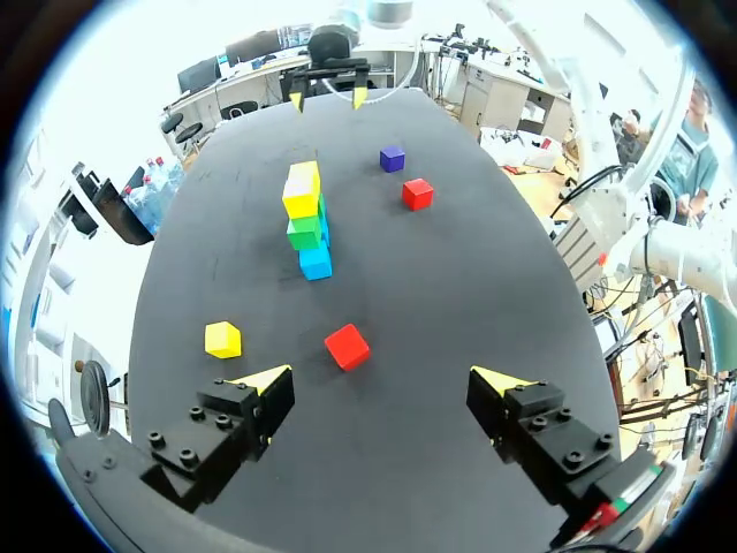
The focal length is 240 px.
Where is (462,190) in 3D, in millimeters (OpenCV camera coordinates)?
(131, -145, 351)

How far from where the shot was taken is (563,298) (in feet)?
0.848

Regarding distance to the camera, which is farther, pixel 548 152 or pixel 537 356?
pixel 548 152

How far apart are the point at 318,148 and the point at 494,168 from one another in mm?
344

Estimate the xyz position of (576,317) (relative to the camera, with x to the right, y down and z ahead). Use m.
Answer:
(0.265, 0.048, 0.245)

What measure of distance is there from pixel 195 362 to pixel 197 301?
0.272ft

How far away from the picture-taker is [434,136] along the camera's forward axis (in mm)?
440

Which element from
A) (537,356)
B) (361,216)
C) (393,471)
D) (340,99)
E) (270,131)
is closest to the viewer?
(393,471)

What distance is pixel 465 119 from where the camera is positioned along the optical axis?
172.6 centimetres

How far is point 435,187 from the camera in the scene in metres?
0.352

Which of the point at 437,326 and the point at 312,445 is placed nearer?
the point at 312,445

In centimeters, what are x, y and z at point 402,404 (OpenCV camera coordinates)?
(2.1, 11.5, 20.6)

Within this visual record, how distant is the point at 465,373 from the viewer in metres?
0.220

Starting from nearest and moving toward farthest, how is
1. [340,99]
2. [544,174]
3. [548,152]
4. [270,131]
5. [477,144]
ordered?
[477,144] → [270,131] → [340,99] → [548,152] → [544,174]

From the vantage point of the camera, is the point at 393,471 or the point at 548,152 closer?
the point at 393,471

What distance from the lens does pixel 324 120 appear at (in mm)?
484

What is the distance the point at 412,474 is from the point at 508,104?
2.255 m

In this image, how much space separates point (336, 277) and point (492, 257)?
19.6 cm

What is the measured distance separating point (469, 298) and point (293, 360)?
0.201 m

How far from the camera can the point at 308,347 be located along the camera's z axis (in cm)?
23.3

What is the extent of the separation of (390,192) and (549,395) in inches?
13.07

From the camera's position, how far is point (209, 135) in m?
2.127

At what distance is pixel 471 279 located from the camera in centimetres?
27.2
